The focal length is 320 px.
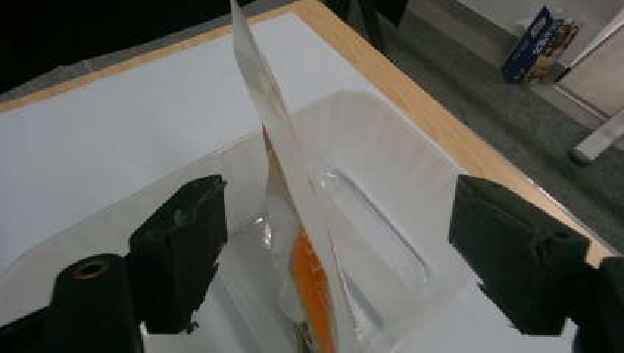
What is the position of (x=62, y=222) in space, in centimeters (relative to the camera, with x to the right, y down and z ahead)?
(-20.1, 3.8, 25.7)

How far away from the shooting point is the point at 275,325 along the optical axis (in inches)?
8.97

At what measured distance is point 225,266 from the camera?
0.245 m

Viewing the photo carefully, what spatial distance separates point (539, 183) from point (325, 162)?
1101 mm

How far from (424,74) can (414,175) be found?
123.3 centimetres

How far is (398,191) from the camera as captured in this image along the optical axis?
24.7cm

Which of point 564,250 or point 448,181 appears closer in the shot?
point 564,250

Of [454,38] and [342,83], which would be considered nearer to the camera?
[342,83]

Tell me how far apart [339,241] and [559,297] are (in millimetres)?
200

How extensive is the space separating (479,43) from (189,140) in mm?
1514

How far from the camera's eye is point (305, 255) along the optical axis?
0.139 meters

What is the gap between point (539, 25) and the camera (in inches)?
44.80

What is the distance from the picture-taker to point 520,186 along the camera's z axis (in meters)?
0.321

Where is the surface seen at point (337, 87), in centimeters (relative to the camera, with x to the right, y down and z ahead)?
(3.0, -10.0, 35.9)

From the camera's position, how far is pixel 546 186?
107.6 centimetres

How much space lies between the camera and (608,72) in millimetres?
1351

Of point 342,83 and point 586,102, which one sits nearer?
point 342,83
